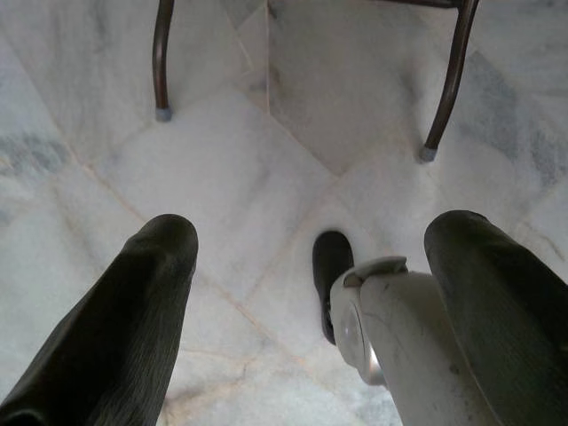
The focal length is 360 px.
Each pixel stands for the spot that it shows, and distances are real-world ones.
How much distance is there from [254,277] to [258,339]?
10.6cm

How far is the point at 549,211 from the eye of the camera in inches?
23.92

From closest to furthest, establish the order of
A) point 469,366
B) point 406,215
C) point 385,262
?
1. point 469,366
2. point 385,262
3. point 406,215

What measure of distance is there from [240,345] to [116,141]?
1.348 feet

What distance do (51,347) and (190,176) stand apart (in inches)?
22.86

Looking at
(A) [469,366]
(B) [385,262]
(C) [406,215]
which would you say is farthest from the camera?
(C) [406,215]

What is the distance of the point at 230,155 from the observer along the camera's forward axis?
61.9 cm

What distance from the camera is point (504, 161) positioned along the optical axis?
2.007 ft

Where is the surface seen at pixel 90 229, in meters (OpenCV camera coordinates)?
(-0.337, 0.031, 0.625)

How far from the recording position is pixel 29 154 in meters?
0.632

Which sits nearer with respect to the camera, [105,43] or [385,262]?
[385,262]

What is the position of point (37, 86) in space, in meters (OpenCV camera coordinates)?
(-0.438, -0.221, 0.636)

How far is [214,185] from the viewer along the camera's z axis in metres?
0.618

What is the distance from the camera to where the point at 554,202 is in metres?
0.608

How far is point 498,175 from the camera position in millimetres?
611

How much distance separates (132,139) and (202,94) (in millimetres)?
145

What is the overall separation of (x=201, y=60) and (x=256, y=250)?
0.343 metres

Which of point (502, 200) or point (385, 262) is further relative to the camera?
point (502, 200)

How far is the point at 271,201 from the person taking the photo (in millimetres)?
614

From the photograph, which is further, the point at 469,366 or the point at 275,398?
the point at 275,398

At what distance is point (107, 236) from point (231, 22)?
430 millimetres

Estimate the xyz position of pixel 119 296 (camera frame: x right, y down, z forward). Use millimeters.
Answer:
(-30, 16, 66)

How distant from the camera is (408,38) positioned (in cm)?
62.5
